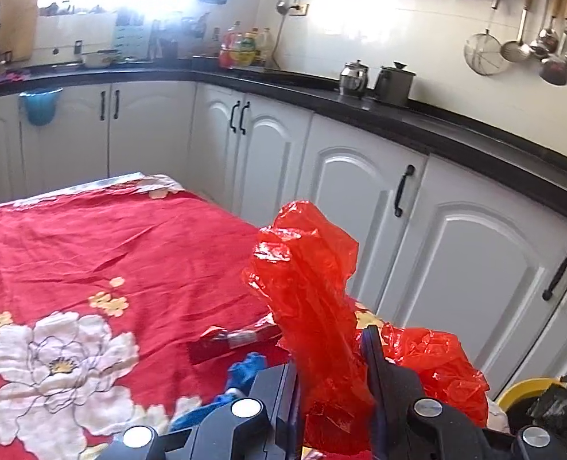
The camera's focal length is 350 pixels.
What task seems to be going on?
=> The gripper seems to be clearing crumpled bags and wrappers off a table.
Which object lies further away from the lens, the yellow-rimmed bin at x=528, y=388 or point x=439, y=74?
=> point x=439, y=74
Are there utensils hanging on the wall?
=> Yes, at the upper right.
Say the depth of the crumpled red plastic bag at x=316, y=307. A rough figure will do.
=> 9 cm
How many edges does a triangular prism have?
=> A triangular prism has nine edges.
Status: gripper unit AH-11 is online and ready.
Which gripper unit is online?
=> AH-11
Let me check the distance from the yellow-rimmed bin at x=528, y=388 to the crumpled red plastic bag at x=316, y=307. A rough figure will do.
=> 47 cm
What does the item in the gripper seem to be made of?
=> It seems to be made of thin, shiny plastic.
